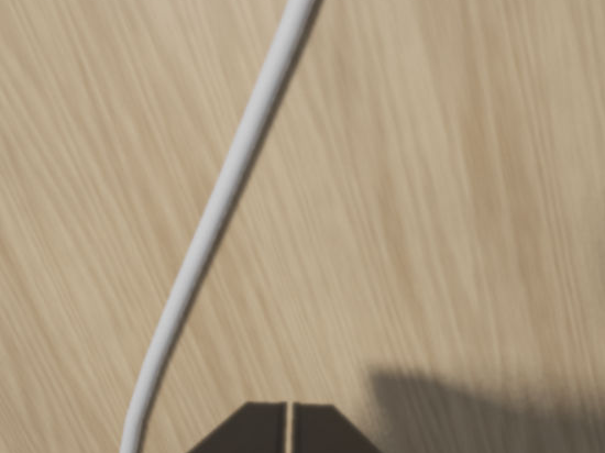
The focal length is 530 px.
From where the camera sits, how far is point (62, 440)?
0.616 ft

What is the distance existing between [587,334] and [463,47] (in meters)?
0.078

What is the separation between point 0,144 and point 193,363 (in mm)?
84

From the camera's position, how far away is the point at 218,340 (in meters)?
0.158

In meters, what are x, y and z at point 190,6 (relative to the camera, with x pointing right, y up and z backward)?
(-0.026, 0.052, -0.125)

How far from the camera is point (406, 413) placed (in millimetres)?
154

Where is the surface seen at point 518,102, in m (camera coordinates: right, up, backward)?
(0.048, 0.027, -0.119)

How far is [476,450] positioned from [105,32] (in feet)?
0.495

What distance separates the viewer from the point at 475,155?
12.4 centimetres

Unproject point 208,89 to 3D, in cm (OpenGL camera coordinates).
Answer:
(-2.3, 3.4, -13.2)

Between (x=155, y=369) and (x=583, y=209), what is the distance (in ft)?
0.410

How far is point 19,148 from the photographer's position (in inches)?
5.86

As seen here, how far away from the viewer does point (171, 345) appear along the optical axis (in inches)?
6.41

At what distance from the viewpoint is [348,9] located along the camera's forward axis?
119 millimetres

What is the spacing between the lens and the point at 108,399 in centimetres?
17.6

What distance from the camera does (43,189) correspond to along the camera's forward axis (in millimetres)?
152
